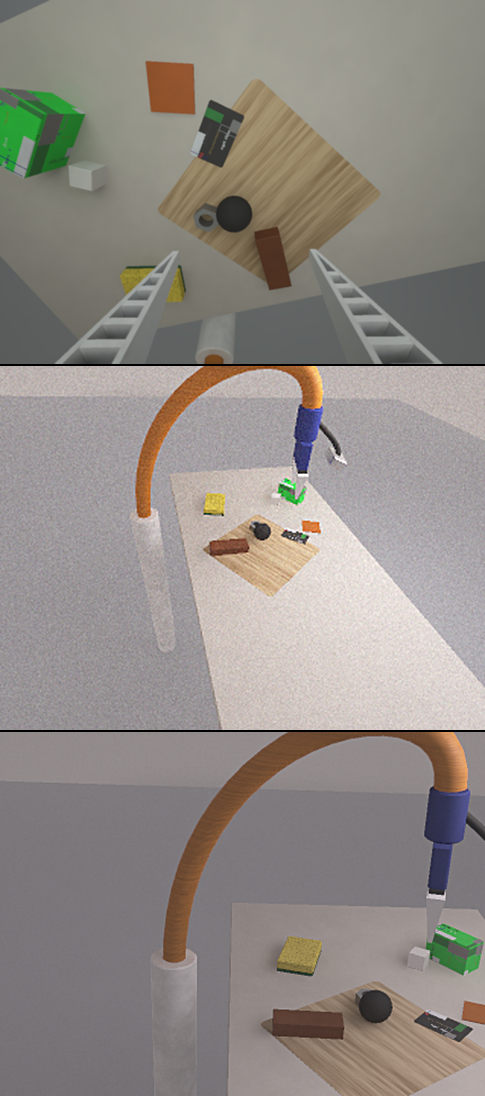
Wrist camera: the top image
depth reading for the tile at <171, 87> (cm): 26.0
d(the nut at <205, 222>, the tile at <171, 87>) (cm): 21.2
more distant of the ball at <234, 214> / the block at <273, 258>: block
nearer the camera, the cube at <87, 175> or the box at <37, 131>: box
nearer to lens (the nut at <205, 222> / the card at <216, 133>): card
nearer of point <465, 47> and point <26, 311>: point <465, 47>
